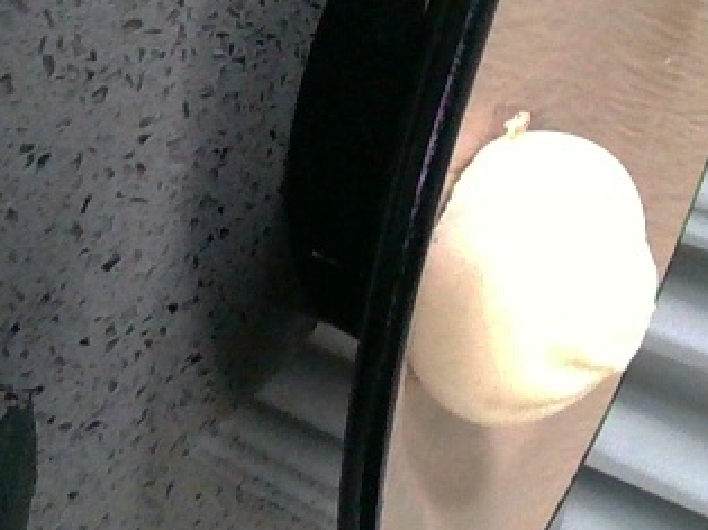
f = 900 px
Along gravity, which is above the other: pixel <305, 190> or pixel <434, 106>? Pixel <434, 106>
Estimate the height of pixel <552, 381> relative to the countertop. Approx. 52 mm
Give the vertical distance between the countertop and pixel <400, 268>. Approx. 48 mm
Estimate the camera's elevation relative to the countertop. Approx. 79 mm
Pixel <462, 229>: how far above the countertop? Approx. 31 mm
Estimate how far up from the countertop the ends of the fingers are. Approx. 47 mm
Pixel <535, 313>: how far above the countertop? Approx. 48 mm
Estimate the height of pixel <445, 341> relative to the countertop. Approx. 34 mm
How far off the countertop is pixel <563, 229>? Approx. 47 mm
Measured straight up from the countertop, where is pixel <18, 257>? Approx. 0 mm
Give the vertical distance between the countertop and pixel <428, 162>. Approx. 49 mm
